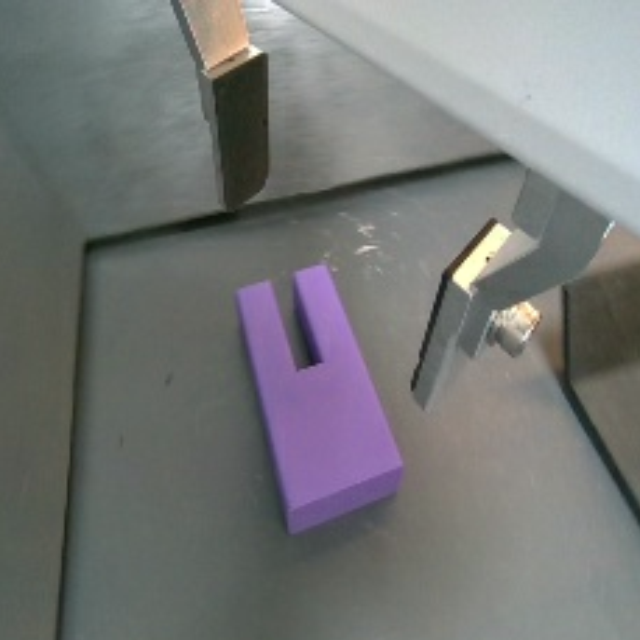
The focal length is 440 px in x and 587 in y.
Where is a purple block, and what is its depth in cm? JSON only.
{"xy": [333, 445], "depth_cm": 19.2}
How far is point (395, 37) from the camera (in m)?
0.074
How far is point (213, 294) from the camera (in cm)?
26.3
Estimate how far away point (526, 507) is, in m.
0.198
